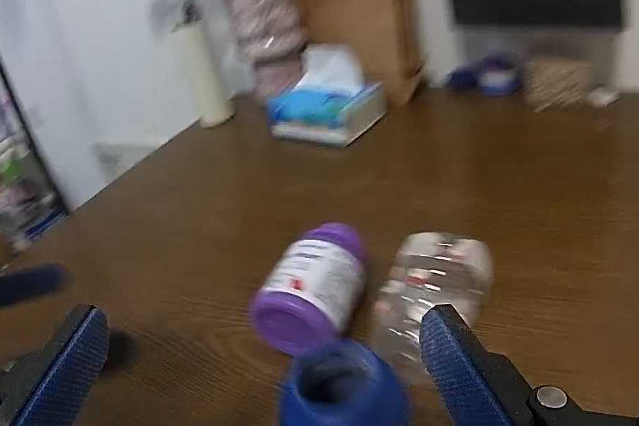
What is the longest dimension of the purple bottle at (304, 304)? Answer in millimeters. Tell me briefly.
The span of the purple bottle at (304, 304) along its longest direction is 109 mm.

